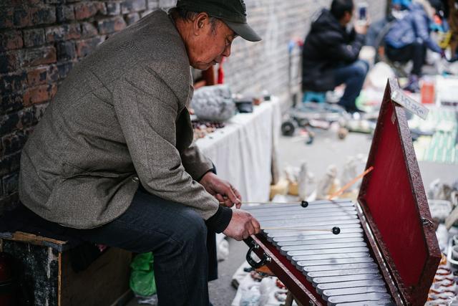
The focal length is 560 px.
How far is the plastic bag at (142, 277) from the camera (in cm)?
311.5
